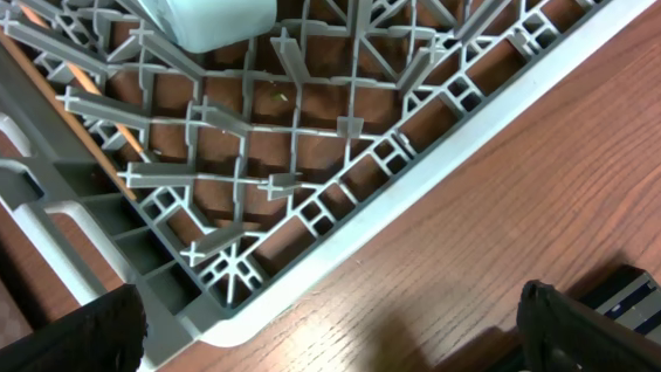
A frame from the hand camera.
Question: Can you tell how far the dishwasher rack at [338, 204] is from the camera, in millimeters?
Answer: The camera is 277 millimeters from the dishwasher rack at [338, 204].

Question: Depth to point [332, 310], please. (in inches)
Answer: The camera is 11 inches from point [332, 310].

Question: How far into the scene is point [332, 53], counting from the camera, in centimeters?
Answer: It's 27 centimeters away.

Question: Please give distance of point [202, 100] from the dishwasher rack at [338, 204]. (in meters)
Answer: That's roughly 0.13 meters.

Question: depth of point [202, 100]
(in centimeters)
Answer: It's about 28 centimeters away.

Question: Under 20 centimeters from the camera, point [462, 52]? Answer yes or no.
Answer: No.

